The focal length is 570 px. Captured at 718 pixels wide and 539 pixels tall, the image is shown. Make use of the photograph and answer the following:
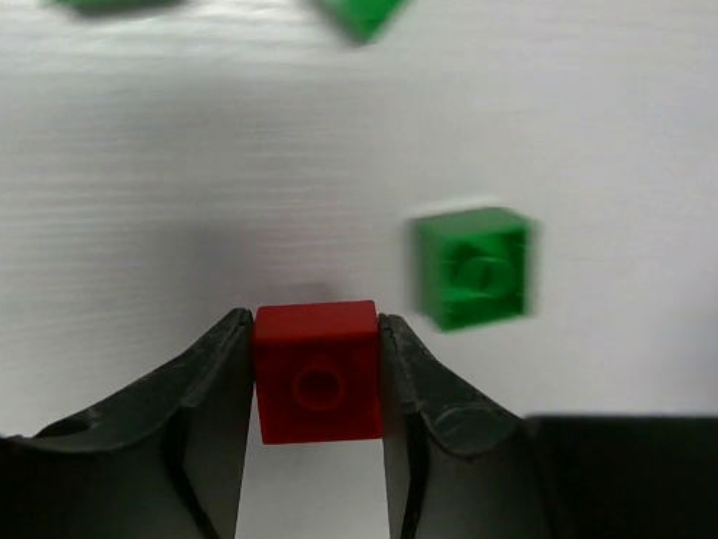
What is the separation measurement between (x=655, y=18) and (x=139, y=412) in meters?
0.192

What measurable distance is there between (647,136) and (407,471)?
16.4cm

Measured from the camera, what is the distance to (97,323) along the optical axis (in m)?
0.167

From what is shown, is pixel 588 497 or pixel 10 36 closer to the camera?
pixel 588 497

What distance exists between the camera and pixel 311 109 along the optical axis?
0.535ft

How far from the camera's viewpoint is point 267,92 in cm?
15.8

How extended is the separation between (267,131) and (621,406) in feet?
0.602

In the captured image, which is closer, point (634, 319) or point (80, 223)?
point (80, 223)

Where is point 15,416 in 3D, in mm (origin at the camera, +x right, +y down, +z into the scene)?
(-105, 45, 169)

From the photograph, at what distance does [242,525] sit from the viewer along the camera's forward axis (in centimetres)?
20.7

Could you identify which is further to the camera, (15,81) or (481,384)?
(481,384)

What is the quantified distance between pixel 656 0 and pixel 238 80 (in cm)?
13.5

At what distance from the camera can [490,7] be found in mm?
167

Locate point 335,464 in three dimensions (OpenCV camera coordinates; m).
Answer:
(-0.009, 0.071, 0.209)

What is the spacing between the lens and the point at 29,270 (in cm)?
15.6

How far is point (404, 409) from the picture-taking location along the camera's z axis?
88mm

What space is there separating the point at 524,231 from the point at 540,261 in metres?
0.035

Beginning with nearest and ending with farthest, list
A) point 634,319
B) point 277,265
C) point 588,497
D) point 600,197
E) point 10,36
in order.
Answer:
point 588,497, point 10,36, point 277,265, point 600,197, point 634,319

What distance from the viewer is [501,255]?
0.175 m

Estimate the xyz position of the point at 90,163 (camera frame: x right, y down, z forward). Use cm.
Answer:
(-7.3, -2.9, 15.1)

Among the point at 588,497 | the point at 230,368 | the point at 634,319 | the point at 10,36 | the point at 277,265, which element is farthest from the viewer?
the point at 634,319

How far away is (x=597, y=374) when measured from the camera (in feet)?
0.753

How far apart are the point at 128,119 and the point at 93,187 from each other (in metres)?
0.021
